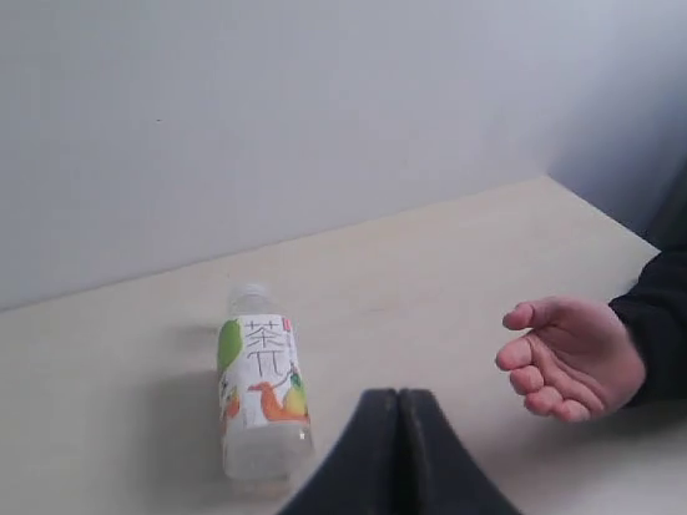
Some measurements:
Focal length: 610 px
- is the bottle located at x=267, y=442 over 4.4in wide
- No.
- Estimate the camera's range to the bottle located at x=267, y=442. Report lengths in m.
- Approx. 0.419m.
